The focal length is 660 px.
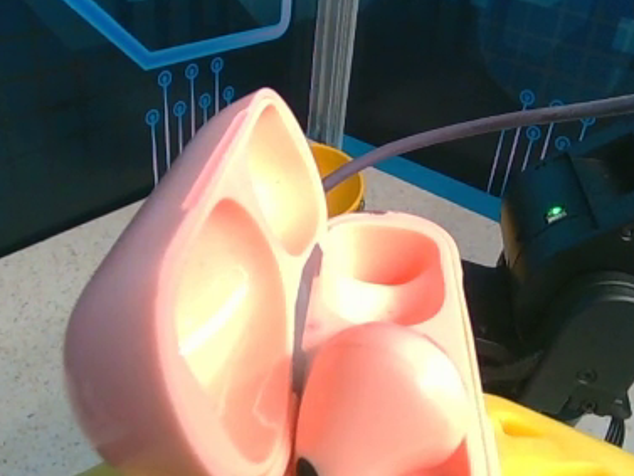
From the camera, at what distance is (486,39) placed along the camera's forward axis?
735 millimetres

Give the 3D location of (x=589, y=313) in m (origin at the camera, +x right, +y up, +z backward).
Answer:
(0.084, -0.023, -0.197)

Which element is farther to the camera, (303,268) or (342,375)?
(303,268)

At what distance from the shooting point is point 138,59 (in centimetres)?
65.7

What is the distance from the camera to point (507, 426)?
78 millimetres

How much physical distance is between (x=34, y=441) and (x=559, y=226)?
15.37 inches

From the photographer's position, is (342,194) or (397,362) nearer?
(397,362)

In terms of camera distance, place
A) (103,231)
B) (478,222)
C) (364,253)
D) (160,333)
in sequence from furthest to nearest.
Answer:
(478,222) → (103,231) → (364,253) → (160,333)

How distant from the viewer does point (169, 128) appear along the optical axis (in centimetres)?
72.6

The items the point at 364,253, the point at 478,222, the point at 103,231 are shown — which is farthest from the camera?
the point at 478,222

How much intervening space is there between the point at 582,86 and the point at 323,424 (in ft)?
2.345

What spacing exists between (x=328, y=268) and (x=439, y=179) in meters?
0.771

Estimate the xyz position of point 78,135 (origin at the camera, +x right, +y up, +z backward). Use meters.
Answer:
(-0.228, 0.099, -0.640)

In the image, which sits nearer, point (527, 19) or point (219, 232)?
point (219, 232)

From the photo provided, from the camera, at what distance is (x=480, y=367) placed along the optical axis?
9.40 inches

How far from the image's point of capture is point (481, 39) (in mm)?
739

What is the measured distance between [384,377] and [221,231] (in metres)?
0.021

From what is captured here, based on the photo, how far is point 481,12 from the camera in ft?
2.379

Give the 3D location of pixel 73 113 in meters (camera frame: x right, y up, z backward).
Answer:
(-0.229, 0.118, -0.627)

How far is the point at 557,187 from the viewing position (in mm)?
235

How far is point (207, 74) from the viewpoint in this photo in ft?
2.417

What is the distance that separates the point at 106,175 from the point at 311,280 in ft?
2.123

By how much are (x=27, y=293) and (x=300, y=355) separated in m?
0.572
